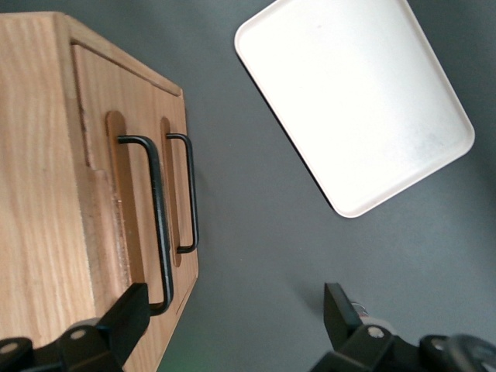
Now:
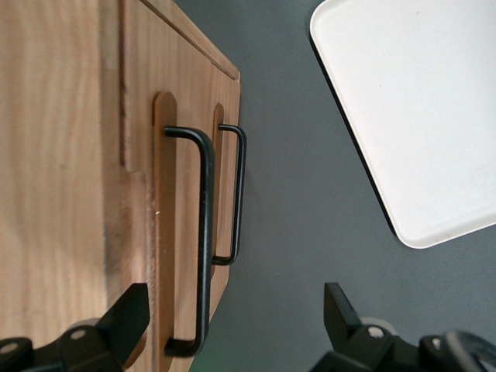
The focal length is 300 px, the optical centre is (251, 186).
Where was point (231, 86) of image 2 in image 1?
[174, 102]
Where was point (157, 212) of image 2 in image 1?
[120, 201]
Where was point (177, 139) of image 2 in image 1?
[129, 146]
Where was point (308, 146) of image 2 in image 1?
[249, 144]
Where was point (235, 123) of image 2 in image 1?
[183, 132]
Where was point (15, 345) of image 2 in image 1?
on the gripper
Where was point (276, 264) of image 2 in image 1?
[238, 251]
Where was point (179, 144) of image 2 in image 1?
[131, 150]
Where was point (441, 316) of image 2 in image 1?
[382, 272]
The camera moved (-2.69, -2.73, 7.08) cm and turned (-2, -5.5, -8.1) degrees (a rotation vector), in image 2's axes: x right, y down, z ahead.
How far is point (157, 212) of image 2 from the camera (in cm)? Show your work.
Same point in image 1: (120, 201)
Lens distortion: small
Without the rotation = (120, 201) rotated by (2, 5.5, 8.1) degrees = (153, 174)
Shift in y = 174 − 212 = -38 px
Pixels from centre = 174 − 186 = -12 px
Depth = (focal length × move down − pixels from centre × move ahead) ÷ shift = (300 × (-2.73) − (-12) × 7.08) ÷ (-38) = (-819 − (-84.96)) ÷ (-38) = -734.04 ÷ (-38) = 19.3 cm
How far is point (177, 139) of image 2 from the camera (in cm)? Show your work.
Same point in image 1: (129, 146)
Lens distortion: small
Without the rotation = (129, 146) rotated by (2, 5.5, 8.1) degrees = (168, 122)
Shift in y = 122 − 139 = -17 px
Pixels from centre = 122 − 186 = -64 px
Depth = (focal length × move down − pixels from centre × move ahead) ÷ shift = (300 × (-2.73) − (-64) × 7.08) ÷ (-17) = (-819 − (-453.12)) ÷ (-17) = -365.88 ÷ (-17) = 21.5 cm
